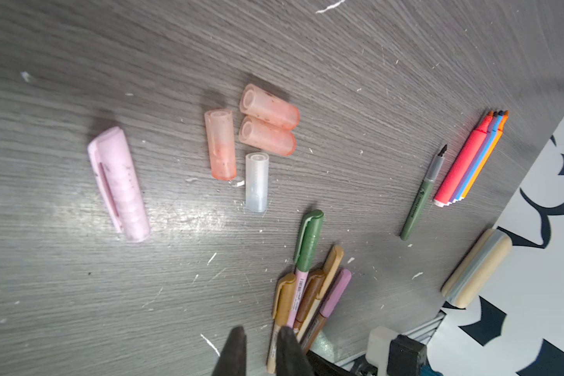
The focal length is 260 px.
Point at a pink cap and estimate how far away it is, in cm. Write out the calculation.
Location: (118, 184)
Opposite edges: (102, 132), (135, 242)
Apparent span = sqrt((135 - 102)**2 + (242 - 132)**2) = 115 px
True span ~ 5.7 cm
Distance from the camera = focal length * true span / apparent span = 260 * 5.7 / 115 = 12.9 cm
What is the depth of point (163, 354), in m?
0.21
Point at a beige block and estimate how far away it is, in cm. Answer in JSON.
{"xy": [477, 268], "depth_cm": 54.7}
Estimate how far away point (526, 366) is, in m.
0.59
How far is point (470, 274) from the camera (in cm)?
55.0
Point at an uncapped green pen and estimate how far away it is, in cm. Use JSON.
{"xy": [422, 198], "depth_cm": 32.1}
